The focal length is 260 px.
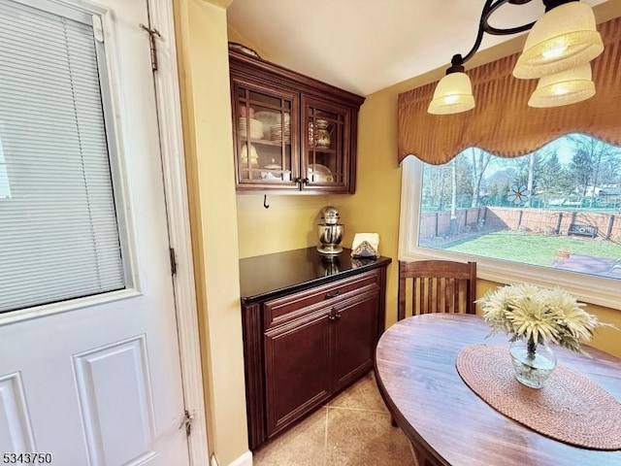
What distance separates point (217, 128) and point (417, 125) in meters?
1.31

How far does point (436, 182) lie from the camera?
185 centimetres

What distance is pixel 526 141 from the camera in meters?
1.32

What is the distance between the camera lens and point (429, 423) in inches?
28.0

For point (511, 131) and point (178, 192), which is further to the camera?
point (511, 131)

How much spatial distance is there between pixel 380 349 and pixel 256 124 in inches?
52.4

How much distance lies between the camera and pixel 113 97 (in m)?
0.92

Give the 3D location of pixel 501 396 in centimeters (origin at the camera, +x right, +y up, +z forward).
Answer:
(58, -50, 80)

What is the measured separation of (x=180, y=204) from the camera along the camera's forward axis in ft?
3.51

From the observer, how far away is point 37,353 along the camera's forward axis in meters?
0.86

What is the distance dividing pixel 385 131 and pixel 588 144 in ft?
3.60

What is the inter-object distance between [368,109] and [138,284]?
1.92m

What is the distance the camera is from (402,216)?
6.37ft

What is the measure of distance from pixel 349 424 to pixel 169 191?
5.50ft

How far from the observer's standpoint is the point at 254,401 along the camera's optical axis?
1.34 m

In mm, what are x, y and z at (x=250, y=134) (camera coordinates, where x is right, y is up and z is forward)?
(-339, 560, 1479)

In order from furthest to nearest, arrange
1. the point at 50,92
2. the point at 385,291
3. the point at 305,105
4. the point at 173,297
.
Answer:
the point at 385,291
the point at 305,105
the point at 173,297
the point at 50,92

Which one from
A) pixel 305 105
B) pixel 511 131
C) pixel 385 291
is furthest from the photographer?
pixel 385 291

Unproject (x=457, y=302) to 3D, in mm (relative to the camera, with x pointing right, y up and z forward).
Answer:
(859, -405, 1521)

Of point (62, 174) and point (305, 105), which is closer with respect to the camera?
point (62, 174)

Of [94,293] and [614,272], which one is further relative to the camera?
[614,272]

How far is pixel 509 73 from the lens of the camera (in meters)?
1.33

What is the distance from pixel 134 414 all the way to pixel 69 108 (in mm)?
1186
